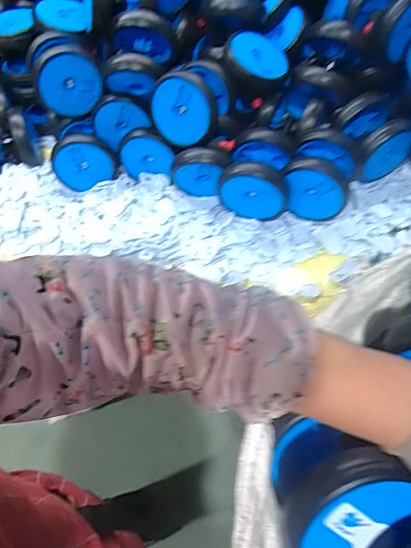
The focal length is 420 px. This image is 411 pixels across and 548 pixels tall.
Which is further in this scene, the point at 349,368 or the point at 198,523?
the point at 198,523

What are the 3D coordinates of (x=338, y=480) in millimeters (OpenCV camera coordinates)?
(99, 154, 314)

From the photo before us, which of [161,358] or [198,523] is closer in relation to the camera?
[161,358]

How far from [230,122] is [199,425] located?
89.6 centimetres

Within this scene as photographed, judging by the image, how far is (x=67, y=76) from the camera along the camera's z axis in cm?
81.7

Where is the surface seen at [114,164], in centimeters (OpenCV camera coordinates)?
(-20.2, -24.2, 93.2)

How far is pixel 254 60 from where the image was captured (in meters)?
0.815

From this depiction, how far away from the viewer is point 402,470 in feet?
1.028

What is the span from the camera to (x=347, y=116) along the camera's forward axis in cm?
82.3

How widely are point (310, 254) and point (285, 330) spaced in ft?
1.800

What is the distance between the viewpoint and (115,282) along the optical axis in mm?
259

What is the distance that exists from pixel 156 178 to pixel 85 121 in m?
0.190

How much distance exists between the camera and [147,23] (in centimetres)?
78.0

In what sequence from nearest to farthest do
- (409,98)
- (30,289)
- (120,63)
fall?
(30,289) → (120,63) → (409,98)

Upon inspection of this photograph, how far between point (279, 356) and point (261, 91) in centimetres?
70.0

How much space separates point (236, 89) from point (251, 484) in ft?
2.377

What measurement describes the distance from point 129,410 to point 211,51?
3.384 ft

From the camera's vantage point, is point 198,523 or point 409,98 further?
point 198,523

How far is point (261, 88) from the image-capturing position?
0.822 meters

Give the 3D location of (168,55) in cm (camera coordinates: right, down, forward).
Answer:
(-7.6, -44.4, 85.7)

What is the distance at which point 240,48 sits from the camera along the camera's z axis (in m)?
0.810

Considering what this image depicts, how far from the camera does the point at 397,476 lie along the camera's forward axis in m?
0.310

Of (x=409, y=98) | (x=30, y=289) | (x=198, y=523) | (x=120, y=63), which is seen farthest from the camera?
(x=198, y=523)
